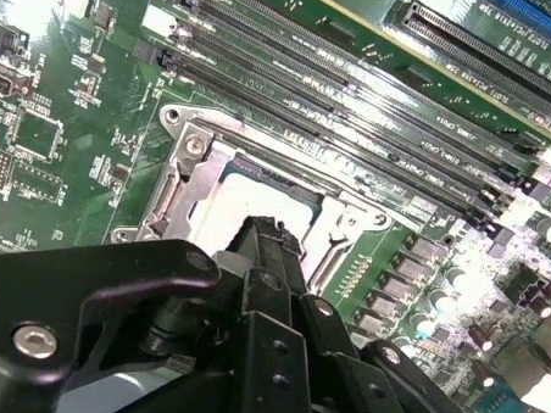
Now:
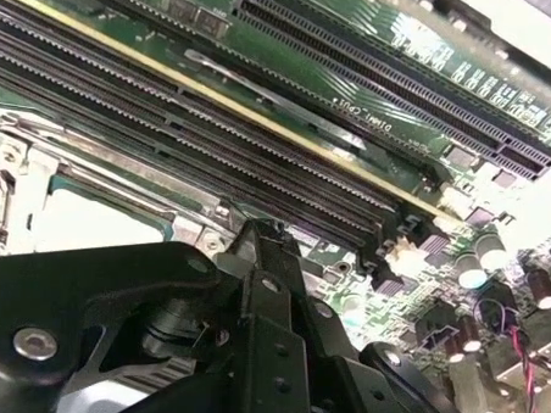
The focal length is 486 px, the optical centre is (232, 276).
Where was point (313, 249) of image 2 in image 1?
[426, 224]
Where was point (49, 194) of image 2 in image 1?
[220, 180]
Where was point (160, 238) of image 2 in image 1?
[310, 215]
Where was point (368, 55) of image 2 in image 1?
[493, 51]
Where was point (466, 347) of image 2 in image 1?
out of view
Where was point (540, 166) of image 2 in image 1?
out of view
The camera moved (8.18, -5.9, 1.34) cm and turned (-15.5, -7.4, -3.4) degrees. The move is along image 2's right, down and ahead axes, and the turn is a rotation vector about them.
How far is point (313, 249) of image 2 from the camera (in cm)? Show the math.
Same point in image 1: (426, 224)
Lens distortion: small
Without the rotation = (426, 224) rotated by (15.5, 7.4, 3.4) degrees = (528, 91)
Parallax in x = 528 - 313 = 215 px
Pixels from centre = 528 - 232 = 296 px
Depth = (focal length · move right - pixels from centre · move ahead) / parallax = (486 · 8.18 - 296 · 1.34) / 215 = (3975.48 - 396.64) / 215 = 3578.84 / 215 = 16.6 cm
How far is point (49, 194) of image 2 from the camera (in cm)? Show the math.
Same point in image 1: (220, 180)
Lens distortion: small
Without the rotation = (220, 180) rotated by (15.5, 7.4, 3.4) degrees = (296, 32)
Parallax in x = 296 - 49 = 247 px
Pixels from centre = 296 - 232 = 64 px
Depth = (focal length · move right - pixels from centre · move ahead) / parallax = (486 · 8.18 - 64 · 1.34) / 247 = (3975.48 - 85.76) / 247 = 3889.72 / 247 = 15.7 cm
